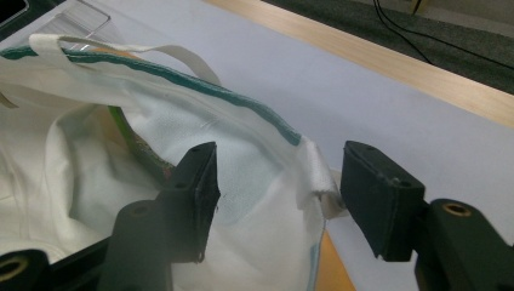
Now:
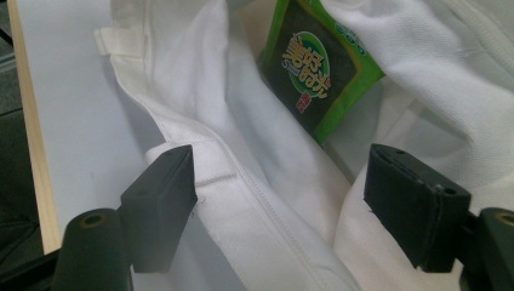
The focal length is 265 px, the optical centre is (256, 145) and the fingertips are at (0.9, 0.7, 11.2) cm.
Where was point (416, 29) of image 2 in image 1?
[166, 123]
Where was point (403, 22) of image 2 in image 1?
[155, 122]
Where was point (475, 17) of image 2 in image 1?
[201, 103]
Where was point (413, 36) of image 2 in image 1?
[168, 128]
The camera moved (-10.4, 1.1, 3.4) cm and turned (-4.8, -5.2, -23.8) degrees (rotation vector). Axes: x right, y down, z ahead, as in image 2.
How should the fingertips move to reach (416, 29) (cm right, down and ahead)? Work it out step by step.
In image 1: (166, 123)
Lens distortion: small
Corrected for the turn = (166, 123) rotated by (4.8, 5.2, 23.8) degrees = (211, 72)
Disparity in x = 211 - 416 = -205 px
Pixels from centre = 211 - 256 = -45 px
Depth = (focal length * move right - pixels from centre * move ahead) / disparity = (265 * (-10.4) - (-45) * 3.4) / (-205) = (-2756 - (-153)) / (-205) = -2603 / (-205) = 12.7 cm
Right of the camera = (x - centre x) * depth / focal length = (416 - 256) * 12.7 / 265 = 7.7 cm
Down from the camera = (y - centre y) * depth / focal length = (29 - 145) * 12.7 / 265 = -5.6 cm
From the fingertips = (right, down, depth) - fingertips = (7.7, -5.6, 12.7) - (0.9, 0.7, 11.2) = (6.8, -6.3, 1.5) cm
Between the fingers? no
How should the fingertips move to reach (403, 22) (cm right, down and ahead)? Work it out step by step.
In image 1: (155, 122)
Lens distortion: small
Corrected for the turn = (155, 122) rotated by (4.8, 5.2, 23.8) degrees = (202, 67)
Disparity in x = 202 - 403 = -201 px
Pixels from centre = 202 - 256 = -54 px
Depth = (focal length * move right - pixels from centre * move ahead) / disparity = (265 * (-10.4) - (-54) * 3.4) / (-201) = (-2756 - (-183.6)) / (-201) = -2572.4 / (-201) = 12.8 cm
Right of the camera = (x - centre x) * depth / focal length = (403 - 256) * 12.8 / 265 = 7.1 cm
Down from the camera = (y - centre y) * depth / focal length = (22 - 145) * 12.8 / 265 = -5.9 cm
From the fingertips = (right, down, depth) - fingertips = (7.1, -5.9, 12.8) - (0.9, 0.7, 11.2) = (6.2, -6.6, 1.6) cm
Between the fingers? no
